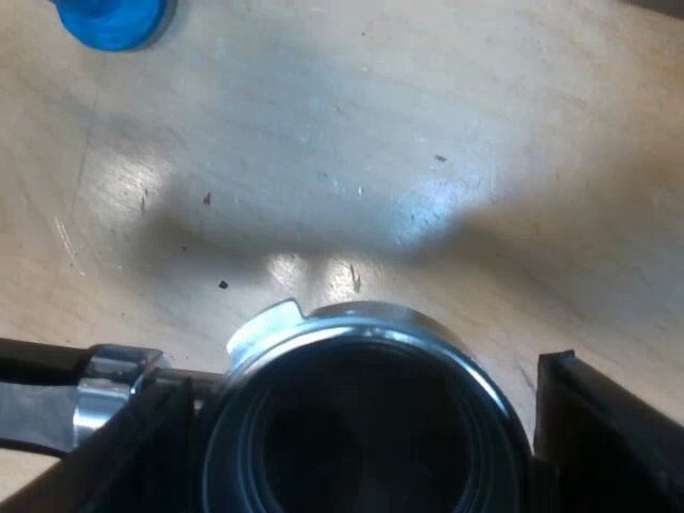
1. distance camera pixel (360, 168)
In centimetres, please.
Approximately 25.0 cm.
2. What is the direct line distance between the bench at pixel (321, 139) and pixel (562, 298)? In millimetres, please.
~108 mm
